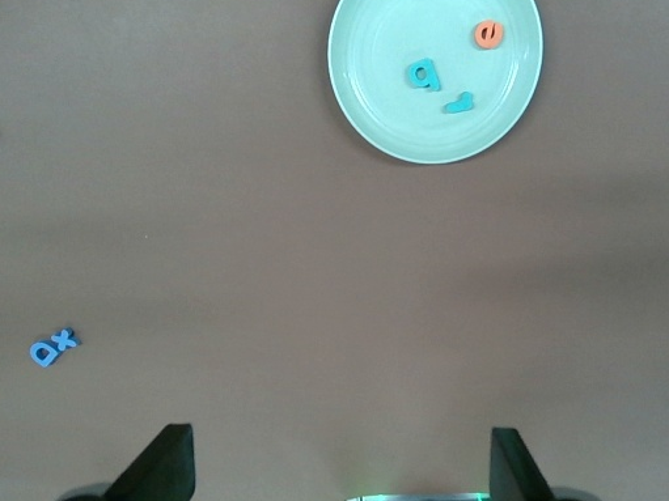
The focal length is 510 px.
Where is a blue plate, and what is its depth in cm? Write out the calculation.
Location: (413, 7)
Endpoints: (329, 51), (541, 51)
Size in the image = 541 - 329 = 212 px
Actual size ≈ 19.6 cm
Distance = focal length × actual size / size in the image = 510 × 19.6 / 212 = 47.2 cm
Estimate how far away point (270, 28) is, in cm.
48.6
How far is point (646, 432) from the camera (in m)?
0.629
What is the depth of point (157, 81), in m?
0.506
